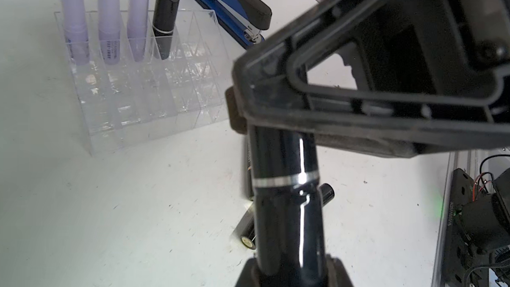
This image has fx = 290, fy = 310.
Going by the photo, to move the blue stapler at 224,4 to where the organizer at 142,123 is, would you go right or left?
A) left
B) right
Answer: A
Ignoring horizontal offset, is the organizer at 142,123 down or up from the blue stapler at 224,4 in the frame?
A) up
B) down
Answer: B
